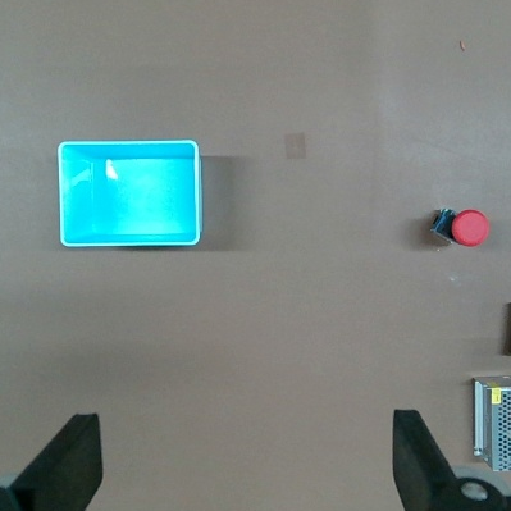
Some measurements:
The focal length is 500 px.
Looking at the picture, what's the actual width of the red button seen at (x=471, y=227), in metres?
0.039
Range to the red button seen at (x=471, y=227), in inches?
20.5
